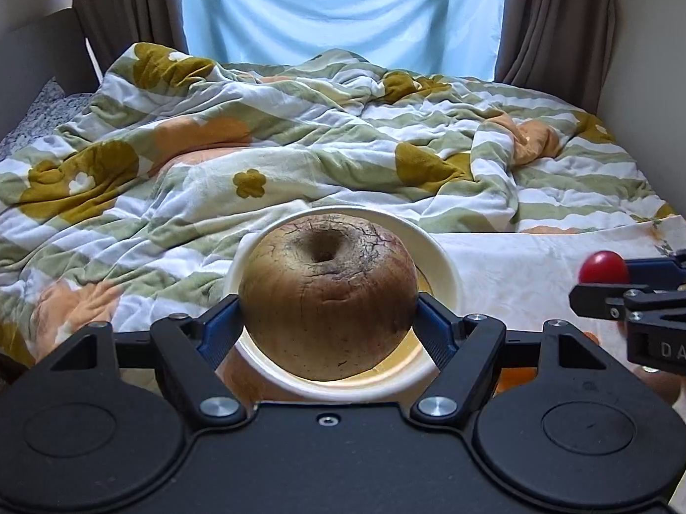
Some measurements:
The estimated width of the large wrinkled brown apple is 62 millimetres.
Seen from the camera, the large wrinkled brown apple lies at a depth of 115 millimetres.
